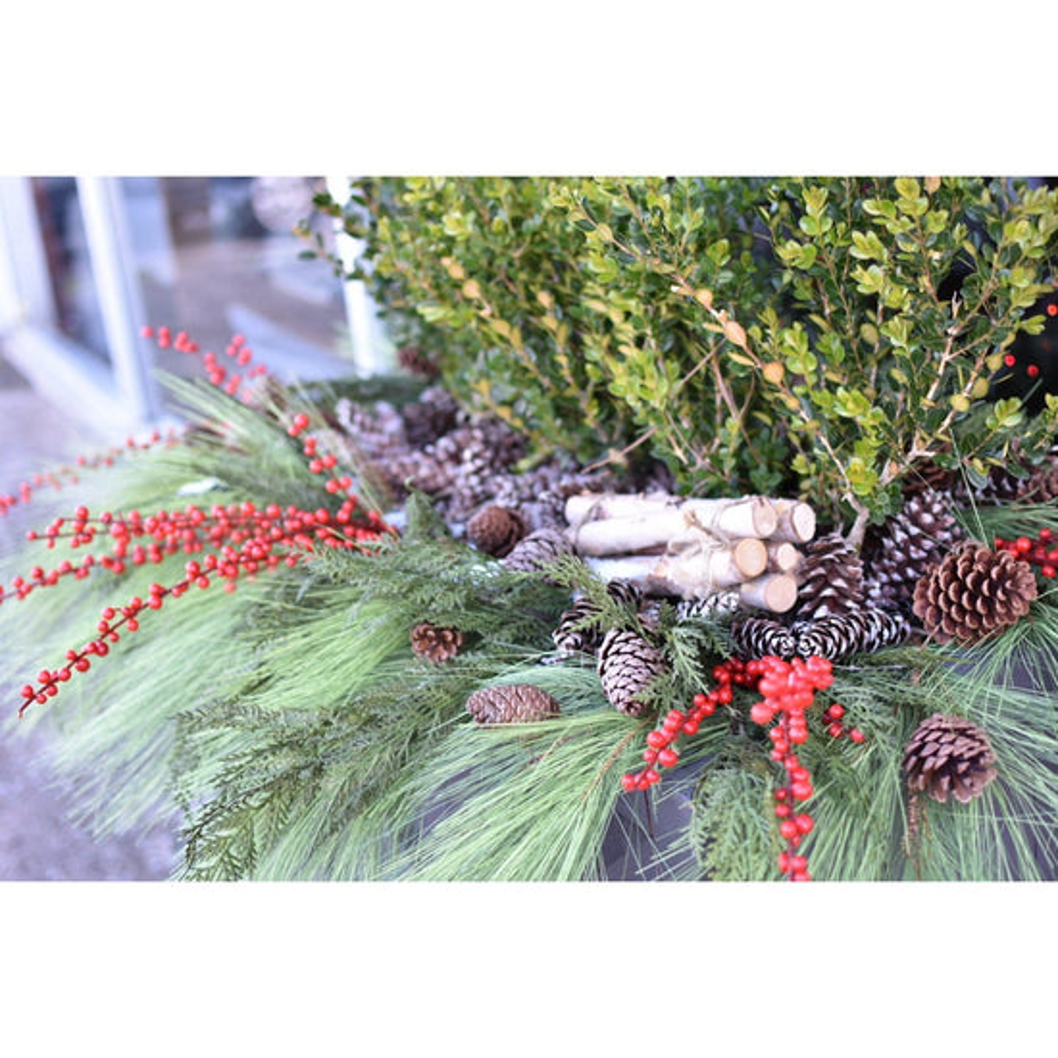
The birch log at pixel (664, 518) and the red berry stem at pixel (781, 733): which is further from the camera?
the birch log
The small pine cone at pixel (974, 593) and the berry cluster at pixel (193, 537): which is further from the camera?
the berry cluster
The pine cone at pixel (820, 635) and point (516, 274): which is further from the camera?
point (516, 274)
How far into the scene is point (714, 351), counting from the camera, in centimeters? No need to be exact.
109 cm
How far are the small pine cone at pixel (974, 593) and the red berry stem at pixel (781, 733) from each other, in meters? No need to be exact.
0.18 m
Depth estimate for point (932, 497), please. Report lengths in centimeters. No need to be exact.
106 cm
